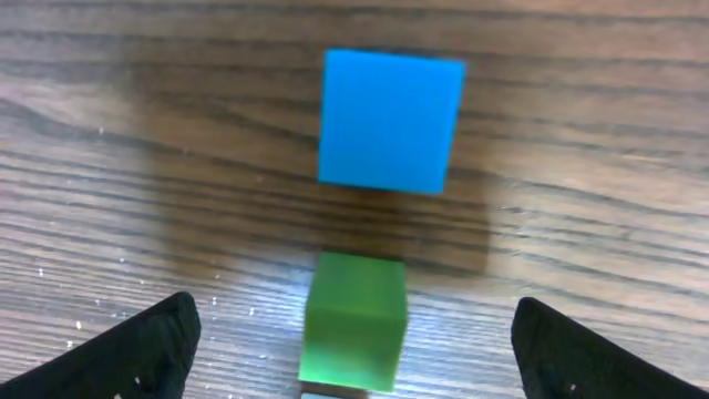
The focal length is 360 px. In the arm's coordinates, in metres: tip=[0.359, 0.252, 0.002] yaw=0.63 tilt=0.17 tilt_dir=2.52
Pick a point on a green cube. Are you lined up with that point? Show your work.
Green cube: at (356, 308)
Going straight down, the gripper lands at: (354, 314)
Gap right in the image ≈ 0.001 m
Gap up in the image ≈ 0.008 m
Image right, in the arm's axes = (cos(yaw), sin(yaw)) = (cos(0.63), sin(0.63)) = (0.808, 0.589)
Image up, in the arm's axes = (-sin(yaw), cos(yaw)) = (-0.589, 0.808)
Move = gap right × image right + gap up × image up = 0.001 × (0.808, 0.589) + 0.008 × (-0.589, 0.808) = (-0.004, 0.007) m
Target = tip + move = (0.359, 0.252) + (-0.004, 0.007) = (0.355, 0.259) m
Distance to move = √((-0.004)² + 0.007²) = 0.008 m
Lined up (within 0.02 m)? 0.008 < 0.02, so yes
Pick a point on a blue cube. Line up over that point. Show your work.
Blue cube: at (392, 94)
Going straight down, the gripper lands at: (354, 314)
Gap right in the image ≈ 0.007 m
Gap up in the image ≈ 0.058 m
Image right, in the arm's axes = (cos(yaw), sin(yaw)) = (cos(0.63), sin(0.63)) = (0.808, 0.589)
Image up, in the arm's axes = (-sin(yaw), cos(yaw)) = (-0.589, 0.808)
Move = gap right × image right + gap up × image up = 0.007 × (0.808, 0.589) + 0.058 × (-0.589, 0.808) = (-0.029, 0.051) m
Target = tip + move = (0.359, 0.252) + (-0.029, 0.051) = (0.330, 0.303) m
Distance to move = √((-0.029)² + 0.051²) = 0.059 m
Lined up before moving (within 0.02 m)? 0.059 ≥ 0.02, so no
